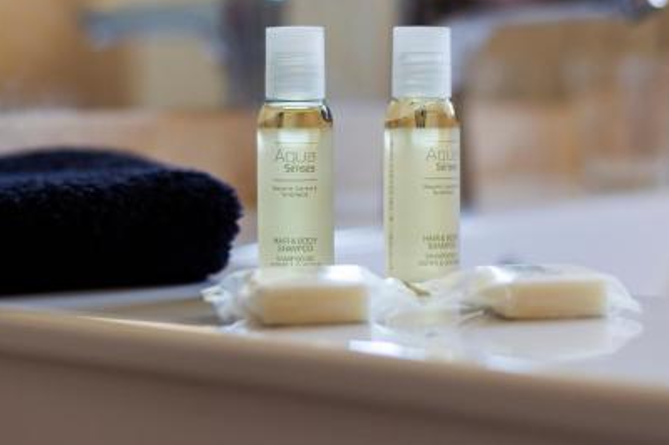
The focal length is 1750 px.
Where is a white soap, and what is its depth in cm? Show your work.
Position in the image: (542, 291)
Edge pixels: (475, 286), (607, 295)
Apparent size = √((607 - 475)² + (295 - 286)²) = 132 px
Real size ≈ 4.1 cm
Depth = focal length · real size / apparent size = 1750 · 4.1 / 132 = 54.4 cm
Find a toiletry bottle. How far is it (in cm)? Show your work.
Position in the image: (420, 158)
Edge pixels: (420, 27), (420, 278)
Apparent size = 278 - 27 = 251 px
Real size ≈ 8.4 cm
Depth = focal length · real size / apparent size = 1750 · 8.4 / 251 = 58.6 cm
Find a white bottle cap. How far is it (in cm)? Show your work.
Position in the image: (295, 64)
Edge pixels: (293, 27), (296, 99)
Apparent size = √((296 - 293)² + (99 - 27)²) = 72 px
Real size ≈ 2.4 cm
Depth = focal length · real size / apparent size = 1750 · 2.4 / 72 = 58.3 cm
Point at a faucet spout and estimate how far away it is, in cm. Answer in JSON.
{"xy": [536, 5], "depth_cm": 104.5}
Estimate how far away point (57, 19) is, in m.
1.288
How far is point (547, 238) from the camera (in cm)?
107.5
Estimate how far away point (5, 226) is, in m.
0.594
